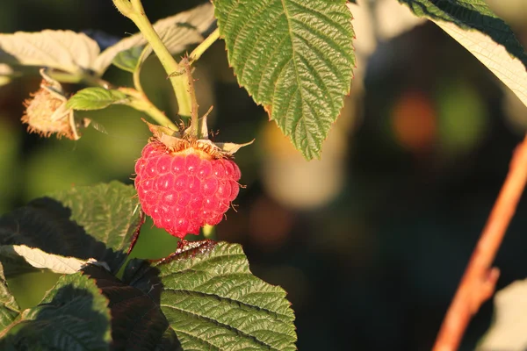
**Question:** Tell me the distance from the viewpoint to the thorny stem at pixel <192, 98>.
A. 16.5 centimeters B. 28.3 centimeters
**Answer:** A

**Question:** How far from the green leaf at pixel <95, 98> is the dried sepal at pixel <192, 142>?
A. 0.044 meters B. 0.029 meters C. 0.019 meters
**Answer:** C

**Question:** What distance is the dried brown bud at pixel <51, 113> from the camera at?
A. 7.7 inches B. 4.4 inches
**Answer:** A

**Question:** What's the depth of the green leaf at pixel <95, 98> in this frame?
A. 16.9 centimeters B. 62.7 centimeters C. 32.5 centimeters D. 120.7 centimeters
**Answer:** A

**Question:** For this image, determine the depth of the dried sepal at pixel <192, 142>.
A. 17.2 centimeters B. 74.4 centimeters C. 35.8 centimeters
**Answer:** A

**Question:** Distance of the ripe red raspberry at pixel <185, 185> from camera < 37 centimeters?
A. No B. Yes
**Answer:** B

